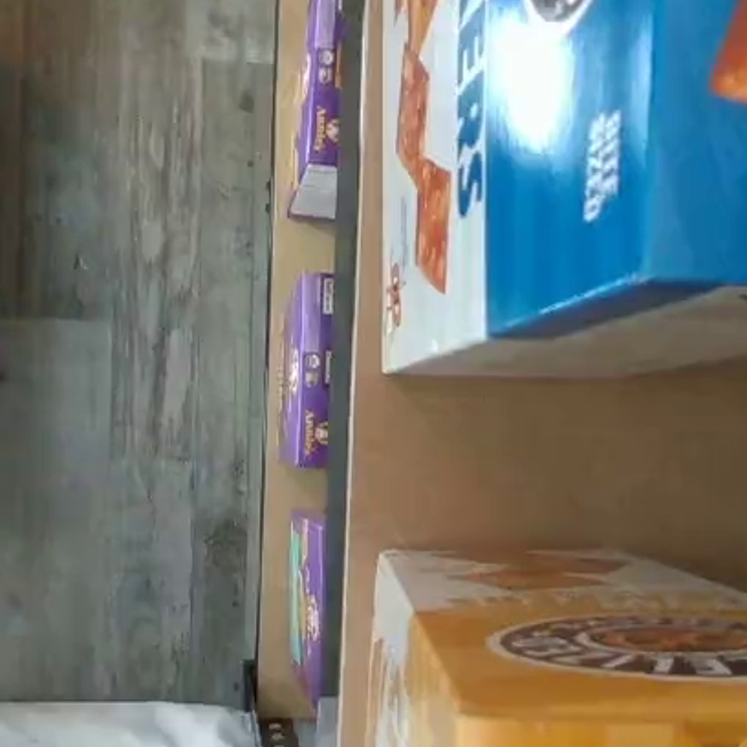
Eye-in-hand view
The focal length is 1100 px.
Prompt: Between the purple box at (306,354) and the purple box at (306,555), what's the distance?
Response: About 161 millimetres

